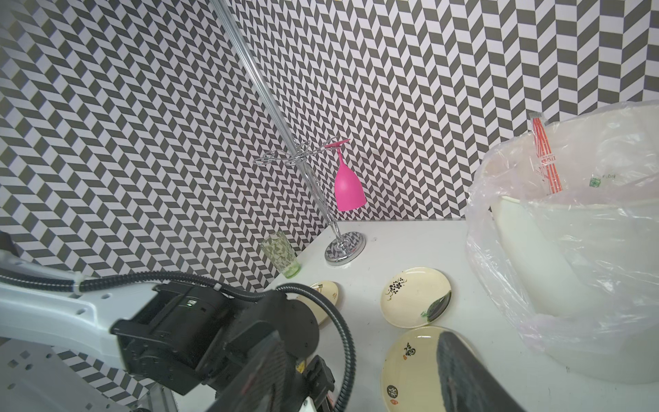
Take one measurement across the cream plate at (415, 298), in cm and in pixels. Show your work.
Actual span ≈ 14.8 cm
Opposite edges: (382, 314), (448, 281)
Span in the image = √((448 − 382)² + (314 − 281)²) = 74 px
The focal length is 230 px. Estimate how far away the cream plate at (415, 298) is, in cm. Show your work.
Depth = focal length × actual span ÷ span in the image = 230 × 14.8 ÷ 74 = 46.0 cm
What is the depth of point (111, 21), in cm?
56.3
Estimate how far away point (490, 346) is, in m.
0.348
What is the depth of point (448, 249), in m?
0.554
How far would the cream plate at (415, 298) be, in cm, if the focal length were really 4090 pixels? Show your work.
Depth = focal length × actual span ÷ span in the image = 4090 × 14.8 ÷ 74 = 818.0 cm
